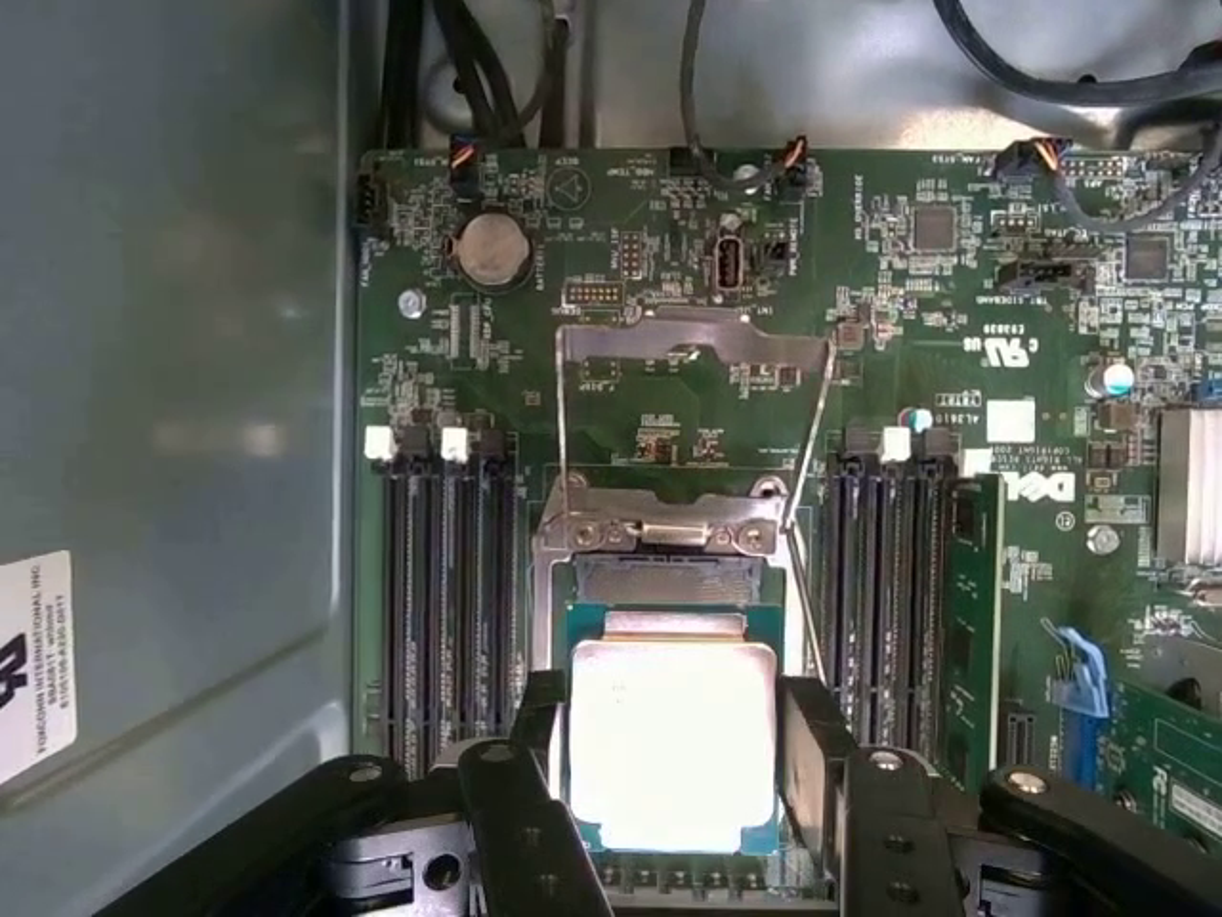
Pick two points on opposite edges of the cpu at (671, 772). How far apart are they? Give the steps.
True span ≈ 4.4 cm
Endpoints: (670, 853), (673, 643)
Span in pixels = √((673 - 670)² + (853 - 643)²) = 210 px
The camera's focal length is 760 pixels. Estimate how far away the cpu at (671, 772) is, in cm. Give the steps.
Depth = focal length × true span / span in pixels = 760 × 4.4 / 210 = 15.9 cm
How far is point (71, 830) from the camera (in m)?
0.114
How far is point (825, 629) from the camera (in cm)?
21.0
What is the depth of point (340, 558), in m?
0.209
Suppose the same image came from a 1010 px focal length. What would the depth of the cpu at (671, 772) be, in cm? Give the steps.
Depth = focal length × true span / span in pixels = 1010 × 4.4 / 210 = 21.2 cm
